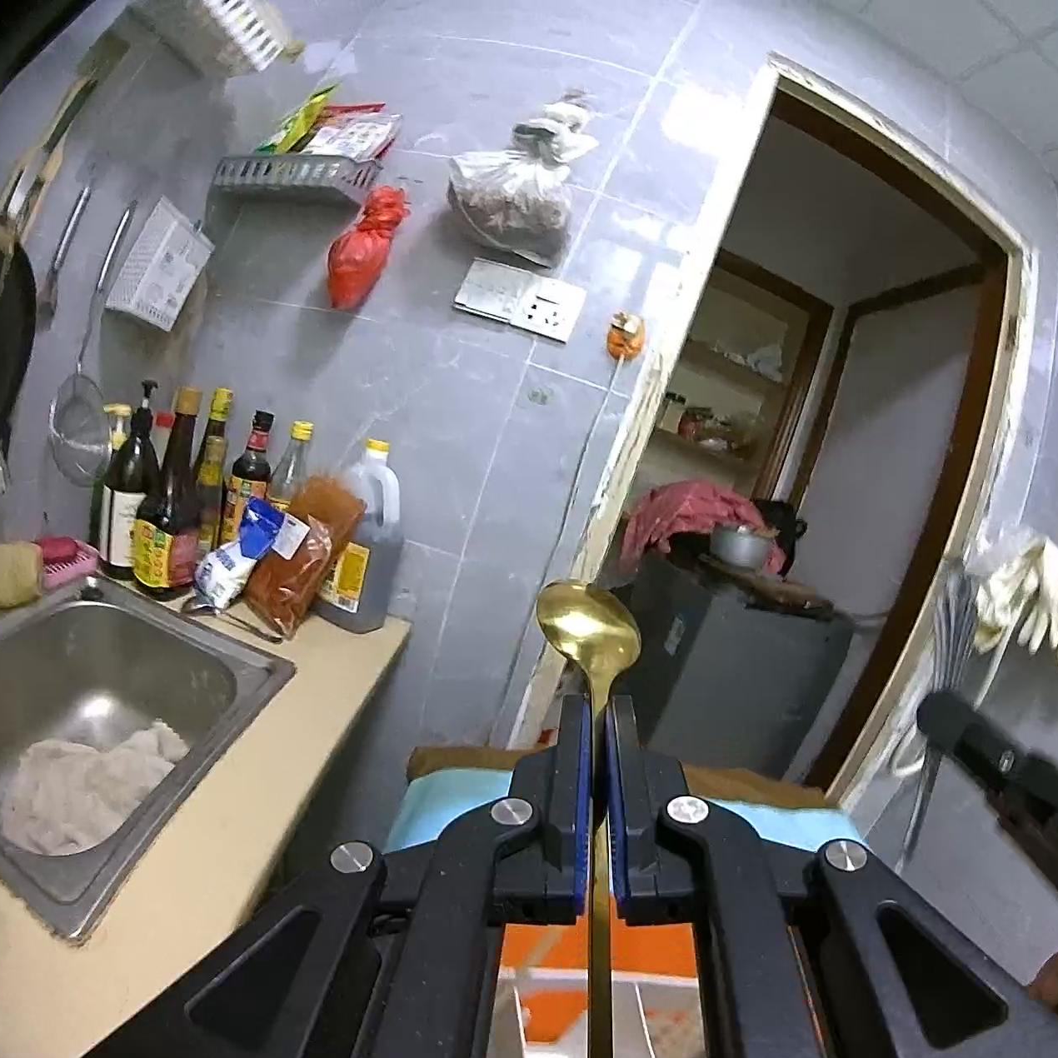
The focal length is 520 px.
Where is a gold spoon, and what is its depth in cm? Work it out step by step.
Pixel: (581, 618)
Opposite edges: (565, 656), (630, 616)
Size in the image = √((630 - 565)² + (656 - 616)²) = 76 px
True size ≈ 2.1 cm
Distance from the camera = focal length · true size / size in the image = 520 · 2.1 / 76 = 14.4 cm
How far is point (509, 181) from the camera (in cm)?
51.4
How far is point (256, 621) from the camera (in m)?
0.558
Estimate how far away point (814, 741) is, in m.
1.336
